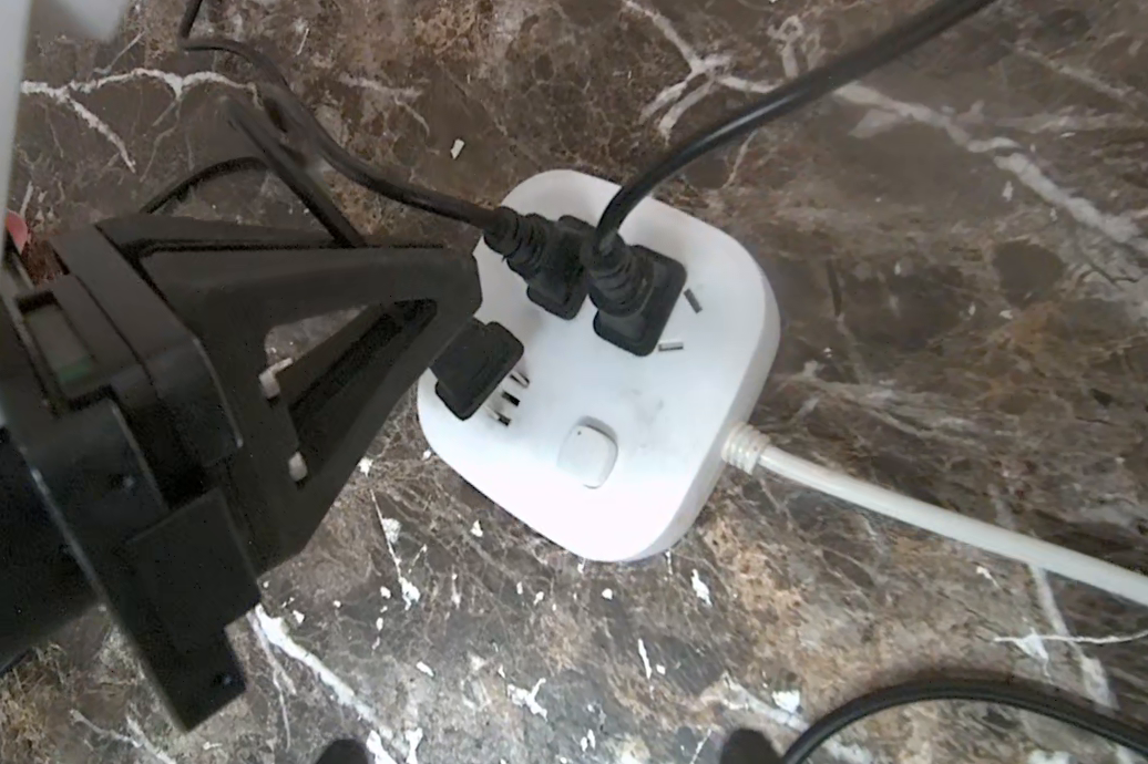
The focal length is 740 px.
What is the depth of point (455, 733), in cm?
25.0
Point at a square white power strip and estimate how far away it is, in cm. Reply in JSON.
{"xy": [593, 448], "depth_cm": 21.4}
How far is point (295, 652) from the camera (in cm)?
28.5
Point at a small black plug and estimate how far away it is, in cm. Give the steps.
Position in the image: (482, 355)
Endpoints: (442, 400), (507, 329)
Size in pixels = √((507 - 442)² + (400 - 329)²) = 96 px
Physical size ≈ 2.7 cm
Depth = focal length × physical size / size in pixels = 740 × 2.7 / 96 = 20.8 cm
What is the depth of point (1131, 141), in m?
0.197
